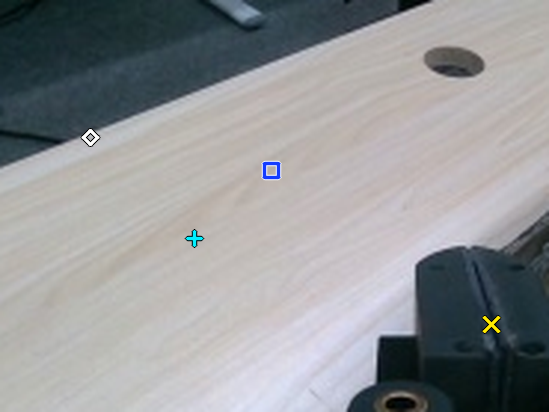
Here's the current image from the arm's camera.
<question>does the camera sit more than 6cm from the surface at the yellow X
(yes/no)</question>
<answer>Yes</answer>
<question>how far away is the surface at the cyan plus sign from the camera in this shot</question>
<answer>37.5cm</answer>
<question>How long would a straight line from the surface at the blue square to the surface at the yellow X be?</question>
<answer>33.9cm</answer>
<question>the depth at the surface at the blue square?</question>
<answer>41.9cm</answer>
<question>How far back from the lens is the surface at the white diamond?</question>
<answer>44.9cm</answer>
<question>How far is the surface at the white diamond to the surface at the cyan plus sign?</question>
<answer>11.9cm</answer>
